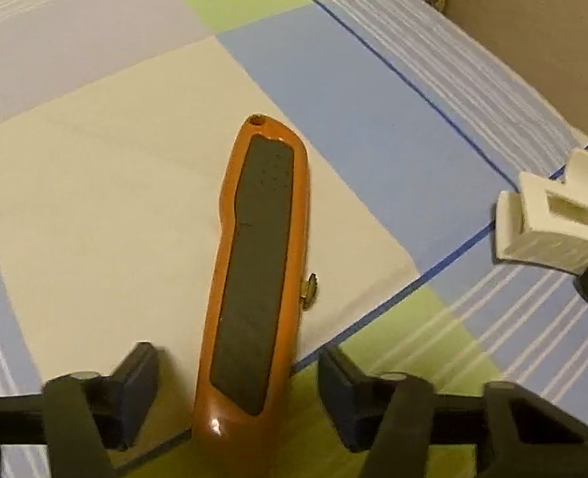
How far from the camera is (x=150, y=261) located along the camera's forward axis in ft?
0.606

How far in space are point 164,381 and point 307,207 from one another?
0.082 m

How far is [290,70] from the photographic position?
0.250 metres

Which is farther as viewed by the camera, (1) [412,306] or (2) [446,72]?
(2) [446,72]

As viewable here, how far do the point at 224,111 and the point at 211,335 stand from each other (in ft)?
0.384

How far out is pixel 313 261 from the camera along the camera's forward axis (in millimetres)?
194

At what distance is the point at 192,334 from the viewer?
0.566 feet

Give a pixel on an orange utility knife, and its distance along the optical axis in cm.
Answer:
[257, 275], 16.7 cm

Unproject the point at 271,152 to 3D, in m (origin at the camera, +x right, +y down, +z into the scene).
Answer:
(-0.009, -0.034, 0.194)

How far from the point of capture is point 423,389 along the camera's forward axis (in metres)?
0.098

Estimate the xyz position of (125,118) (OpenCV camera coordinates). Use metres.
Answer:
(-0.078, -0.056, 0.220)

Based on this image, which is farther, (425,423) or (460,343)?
(460,343)

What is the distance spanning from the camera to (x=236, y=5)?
0.906ft

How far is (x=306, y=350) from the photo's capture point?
176 mm

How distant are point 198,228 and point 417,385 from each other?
11.9 cm

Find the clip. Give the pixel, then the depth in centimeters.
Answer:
(572, 224), 18.6 centimeters

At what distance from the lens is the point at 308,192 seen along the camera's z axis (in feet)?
0.641

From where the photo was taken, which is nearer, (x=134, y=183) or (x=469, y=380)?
(x=469, y=380)
